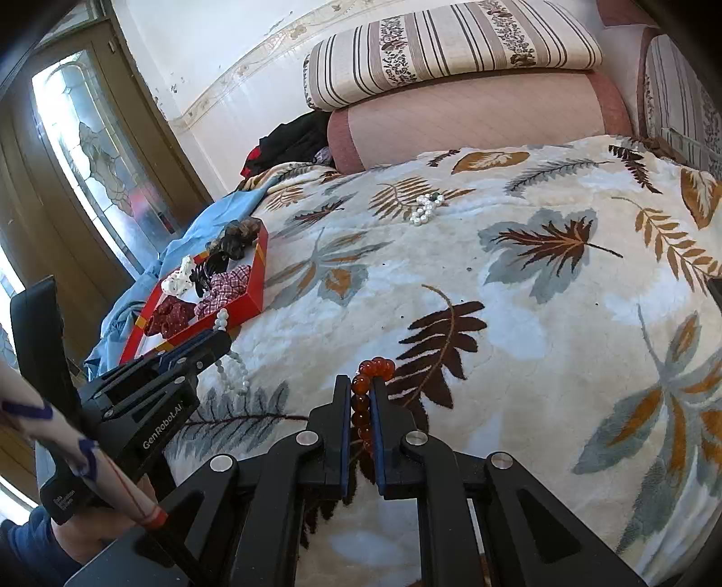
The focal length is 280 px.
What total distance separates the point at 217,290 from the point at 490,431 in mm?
321

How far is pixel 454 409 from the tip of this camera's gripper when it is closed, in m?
0.060

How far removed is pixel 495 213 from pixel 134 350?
55.4 cm

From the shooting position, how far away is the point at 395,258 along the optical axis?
28.1cm

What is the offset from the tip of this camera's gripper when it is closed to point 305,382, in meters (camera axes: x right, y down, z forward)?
(-0.039, 0.016, 0.071)

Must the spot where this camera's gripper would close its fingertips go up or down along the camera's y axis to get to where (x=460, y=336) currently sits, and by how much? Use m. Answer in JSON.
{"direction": "up", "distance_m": 0.020}

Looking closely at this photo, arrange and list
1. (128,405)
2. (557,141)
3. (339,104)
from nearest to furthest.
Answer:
1. (128,405)
2. (557,141)
3. (339,104)

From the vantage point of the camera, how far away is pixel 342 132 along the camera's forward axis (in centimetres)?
62.2

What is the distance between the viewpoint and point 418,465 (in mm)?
67

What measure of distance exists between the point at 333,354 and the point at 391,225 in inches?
7.81

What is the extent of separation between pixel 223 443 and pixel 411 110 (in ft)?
2.278

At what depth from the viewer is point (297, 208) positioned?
53.8 cm

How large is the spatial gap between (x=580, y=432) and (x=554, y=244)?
0.582 feet

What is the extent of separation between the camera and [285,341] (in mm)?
246

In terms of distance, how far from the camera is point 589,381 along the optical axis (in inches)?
4.54

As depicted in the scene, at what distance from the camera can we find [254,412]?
0.640 feet

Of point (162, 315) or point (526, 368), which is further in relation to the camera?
point (162, 315)

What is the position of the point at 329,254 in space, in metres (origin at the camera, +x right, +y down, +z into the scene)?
(-0.034, -0.070, 0.335)

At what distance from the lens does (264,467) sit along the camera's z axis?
2.39 inches

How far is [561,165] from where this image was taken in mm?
297

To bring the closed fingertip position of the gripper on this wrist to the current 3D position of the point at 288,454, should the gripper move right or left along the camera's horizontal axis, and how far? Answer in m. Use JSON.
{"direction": "left", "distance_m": 0.020}

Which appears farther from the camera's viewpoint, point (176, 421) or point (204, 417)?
point (204, 417)

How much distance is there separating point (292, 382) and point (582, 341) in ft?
0.688

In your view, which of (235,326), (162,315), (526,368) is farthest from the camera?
(162,315)

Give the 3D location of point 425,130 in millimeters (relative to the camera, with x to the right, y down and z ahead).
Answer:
(159, -416, 525)

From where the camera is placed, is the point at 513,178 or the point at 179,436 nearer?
the point at 179,436

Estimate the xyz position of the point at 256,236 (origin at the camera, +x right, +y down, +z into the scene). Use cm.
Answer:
(-17.8, -13.3, 45.9)
